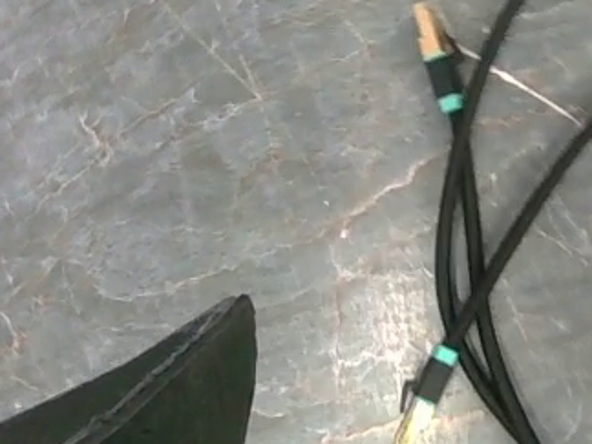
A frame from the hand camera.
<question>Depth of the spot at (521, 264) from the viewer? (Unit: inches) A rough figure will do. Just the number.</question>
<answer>12</answer>
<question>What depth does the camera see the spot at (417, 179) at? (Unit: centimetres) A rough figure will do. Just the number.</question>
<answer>31</answer>
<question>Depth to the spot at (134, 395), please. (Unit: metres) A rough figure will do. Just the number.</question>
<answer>0.10</answer>
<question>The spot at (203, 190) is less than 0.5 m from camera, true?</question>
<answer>yes</answer>
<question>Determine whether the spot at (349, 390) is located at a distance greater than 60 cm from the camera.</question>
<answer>no</answer>
